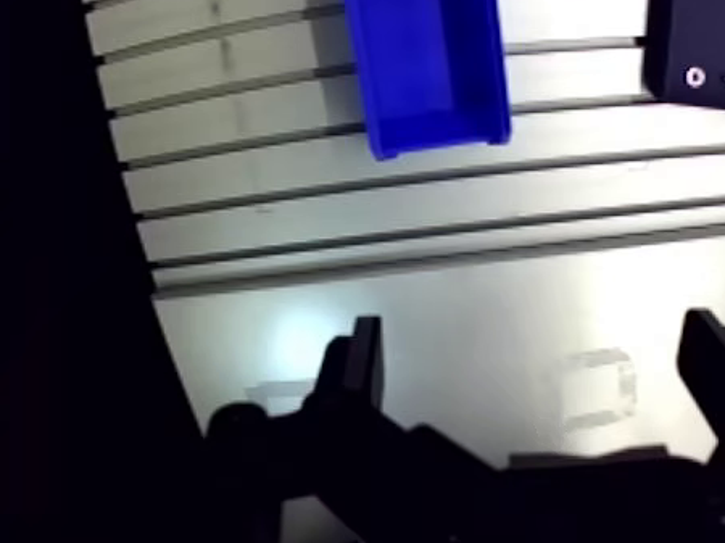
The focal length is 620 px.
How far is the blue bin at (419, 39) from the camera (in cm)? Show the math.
Real size ~ 10.2 cm
Edge pixels: (353, 54), (500, 35)
Apparent size = sqrt((500 - 353)**2 + (54 - 35)**2) = 148 px
Depth = focal length * real size / apparent size = 620 * 10.2 / 148 = 42.7 cm
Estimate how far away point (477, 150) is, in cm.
51.0
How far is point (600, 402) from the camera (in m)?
0.61
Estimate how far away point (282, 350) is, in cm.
57.5
